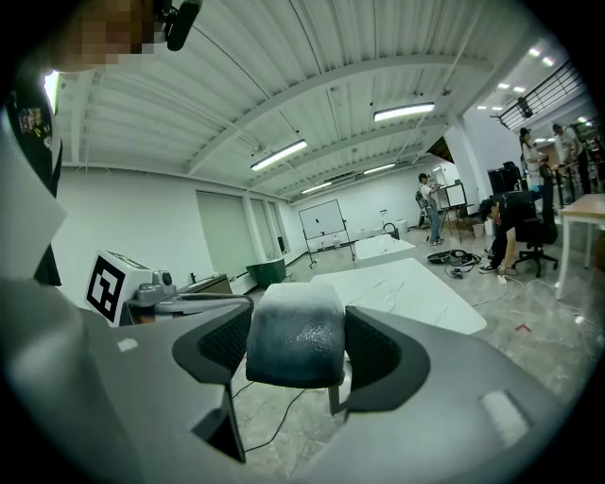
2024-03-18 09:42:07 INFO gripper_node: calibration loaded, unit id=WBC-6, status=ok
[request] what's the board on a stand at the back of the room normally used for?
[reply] writing or drawing on
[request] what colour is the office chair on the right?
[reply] the office chair is black.
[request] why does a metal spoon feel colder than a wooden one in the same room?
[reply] metal conducts heat away from your hand faster than wood does.
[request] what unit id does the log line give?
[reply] the unit id is WBC-6.
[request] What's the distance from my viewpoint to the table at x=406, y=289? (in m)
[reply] 0.52
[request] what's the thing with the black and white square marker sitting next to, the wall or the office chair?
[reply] the wall
